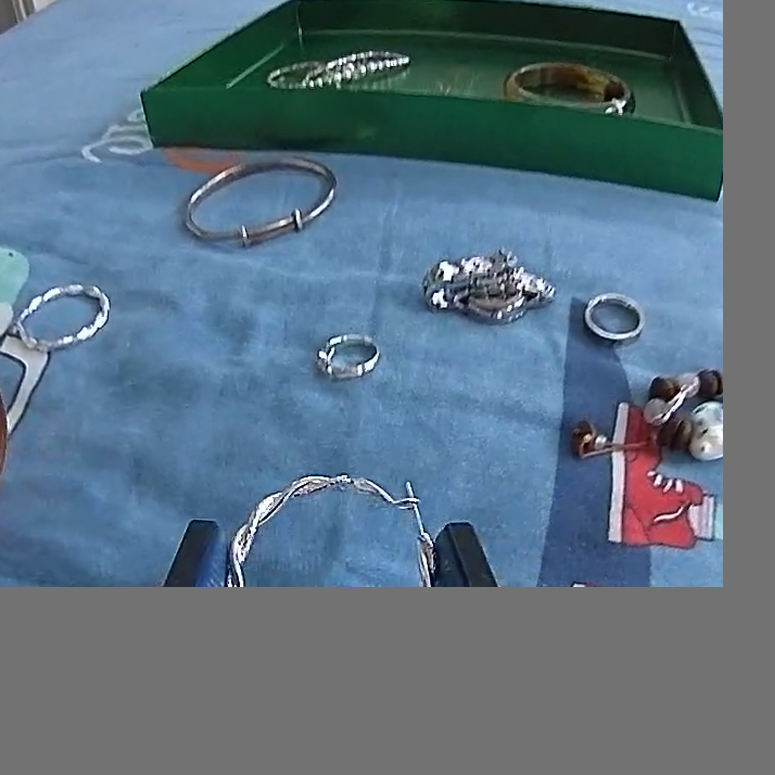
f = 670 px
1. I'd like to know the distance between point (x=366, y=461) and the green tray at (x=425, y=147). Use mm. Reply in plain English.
The 3D distance between point (x=366, y=461) and the green tray at (x=425, y=147) comes to 177 mm.
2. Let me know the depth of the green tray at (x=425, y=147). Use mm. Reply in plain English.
The distance between the camera and the green tray at (x=425, y=147) comes out to 314 mm.
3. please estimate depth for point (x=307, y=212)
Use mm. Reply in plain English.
Looking through the camera, point (x=307, y=212) is about 290 mm away.
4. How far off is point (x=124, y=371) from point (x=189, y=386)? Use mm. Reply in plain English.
The segment joining point (x=189, y=386) and point (x=124, y=371) has a length of 29 mm.
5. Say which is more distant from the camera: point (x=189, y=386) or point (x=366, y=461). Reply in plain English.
Comparing point (x=366, y=461) and point (x=189, y=386), the more distant object is point (x=189, y=386).
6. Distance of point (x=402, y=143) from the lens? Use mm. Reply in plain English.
The depth of point (x=402, y=143) is 317 mm.
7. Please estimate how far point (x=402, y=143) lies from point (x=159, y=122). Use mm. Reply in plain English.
As the crow flies, point (x=402, y=143) to point (x=159, y=122) is 138 mm.
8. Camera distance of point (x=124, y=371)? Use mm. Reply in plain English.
Looking through the camera, point (x=124, y=371) is about 229 mm away.
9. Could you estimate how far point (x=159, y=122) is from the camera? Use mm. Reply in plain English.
Point (x=159, y=122) lies at roughly 353 mm from the camera.
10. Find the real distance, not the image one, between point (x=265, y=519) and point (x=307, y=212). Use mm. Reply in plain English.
As the crow flies, point (x=265, y=519) to point (x=307, y=212) is 152 mm.
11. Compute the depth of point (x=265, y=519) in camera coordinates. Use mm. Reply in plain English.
The camera is separated from point (x=265, y=519) by 173 mm.
